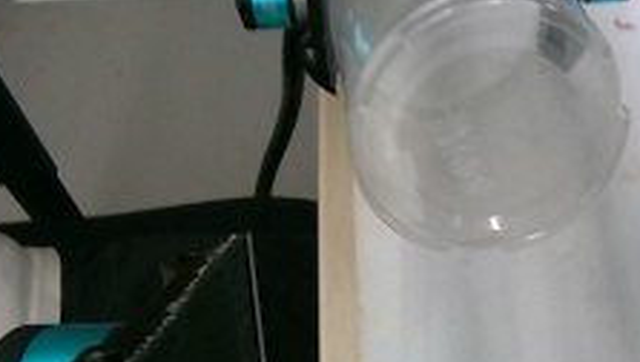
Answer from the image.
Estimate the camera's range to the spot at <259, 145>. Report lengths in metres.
about 1.168 metres
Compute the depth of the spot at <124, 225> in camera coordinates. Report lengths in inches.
about 23.2 inches
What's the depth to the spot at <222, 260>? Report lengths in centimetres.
about 9.2 centimetres
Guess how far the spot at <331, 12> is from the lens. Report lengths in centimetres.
about 16.1 centimetres
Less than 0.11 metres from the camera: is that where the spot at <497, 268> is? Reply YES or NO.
NO
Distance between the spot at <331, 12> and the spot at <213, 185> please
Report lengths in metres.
about 0.986 metres
